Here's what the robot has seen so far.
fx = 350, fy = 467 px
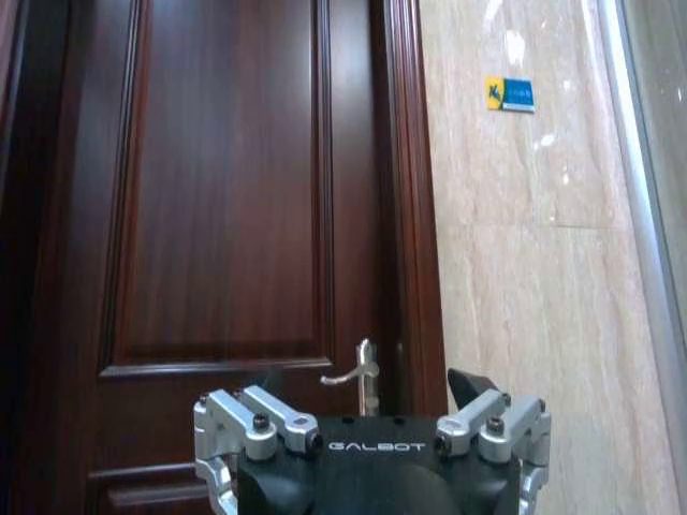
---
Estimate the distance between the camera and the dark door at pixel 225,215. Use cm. I'd say 73.0 cm.
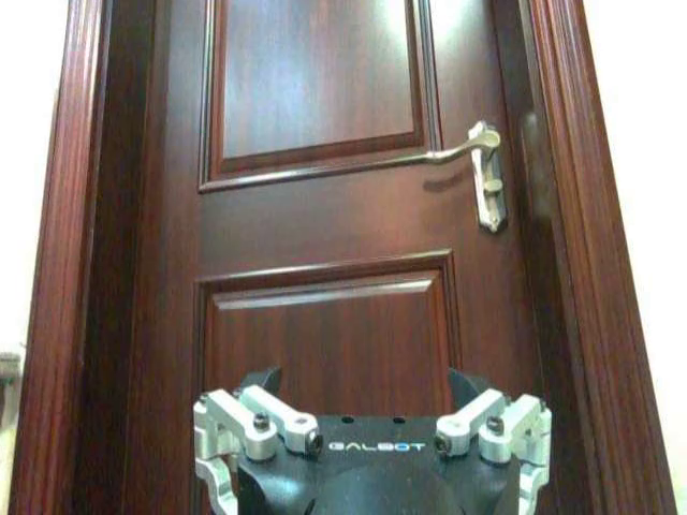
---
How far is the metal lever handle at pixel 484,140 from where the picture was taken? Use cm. About 54.7 cm from the camera.
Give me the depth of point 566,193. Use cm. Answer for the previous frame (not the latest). Estimated at 76.7 cm.
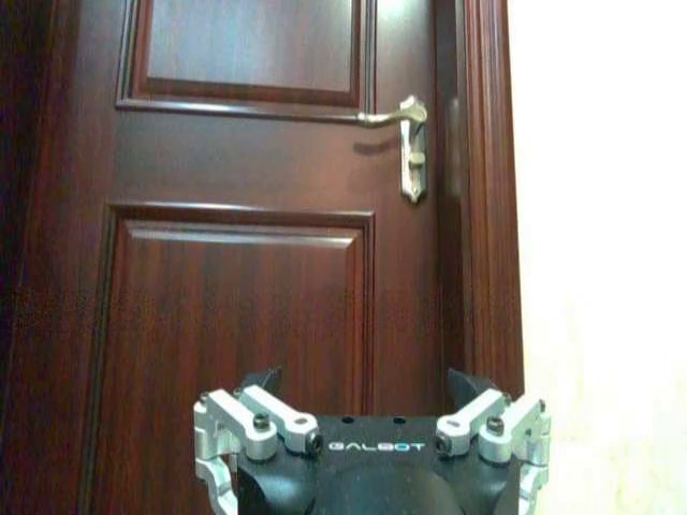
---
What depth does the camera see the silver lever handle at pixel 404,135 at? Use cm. About 60.6 cm from the camera.
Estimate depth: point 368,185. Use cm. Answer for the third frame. Maybe 59.6 cm.
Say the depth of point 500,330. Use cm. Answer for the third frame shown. Looks like 47.4 cm.
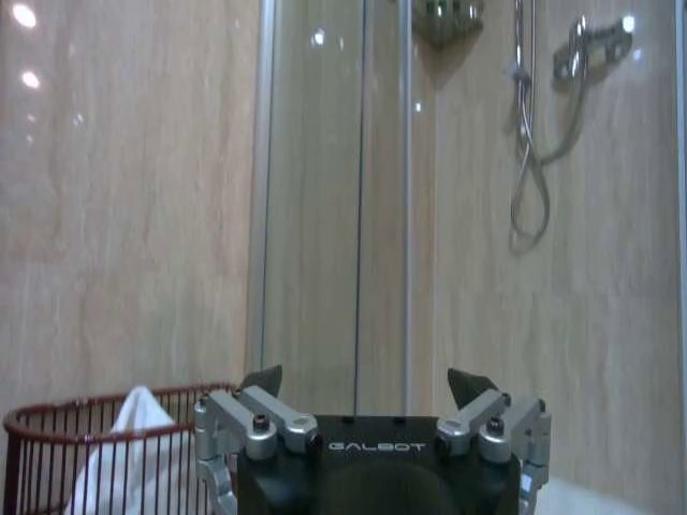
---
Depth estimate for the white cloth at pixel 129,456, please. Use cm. Its depth is about 53.1 cm.
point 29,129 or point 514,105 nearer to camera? I'd say point 29,129.
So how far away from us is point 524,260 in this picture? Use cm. 120.1 cm or so.
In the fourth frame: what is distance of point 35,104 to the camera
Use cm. That's 63.8 cm.
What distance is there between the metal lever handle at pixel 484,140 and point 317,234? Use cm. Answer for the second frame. I'd say 29.2 cm.
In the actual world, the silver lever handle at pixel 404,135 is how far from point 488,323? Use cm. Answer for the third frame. Around 27.8 cm, point to point.
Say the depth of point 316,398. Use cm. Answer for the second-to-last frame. It's 55.3 cm away.
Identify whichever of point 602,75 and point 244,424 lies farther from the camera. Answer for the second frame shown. It's point 602,75.
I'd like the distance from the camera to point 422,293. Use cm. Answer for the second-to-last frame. Point 422,293 sits about 57.9 cm away.
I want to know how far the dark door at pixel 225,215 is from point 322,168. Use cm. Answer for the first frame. ~22.2 cm
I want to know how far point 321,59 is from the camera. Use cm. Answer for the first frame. It's roughly 83.8 cm from the lens.
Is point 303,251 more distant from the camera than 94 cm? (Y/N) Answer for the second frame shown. N.
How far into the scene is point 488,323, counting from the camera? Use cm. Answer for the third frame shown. Somewhere near 47.9 cm.
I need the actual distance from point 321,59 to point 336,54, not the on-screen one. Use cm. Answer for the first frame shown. Just about 3.9 cm.
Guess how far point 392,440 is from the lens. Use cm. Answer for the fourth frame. 13.5 cm, roughly.
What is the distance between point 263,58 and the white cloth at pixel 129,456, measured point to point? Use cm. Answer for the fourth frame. I'd say 75.1 cm.
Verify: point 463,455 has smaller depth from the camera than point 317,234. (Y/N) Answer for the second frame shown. Y.
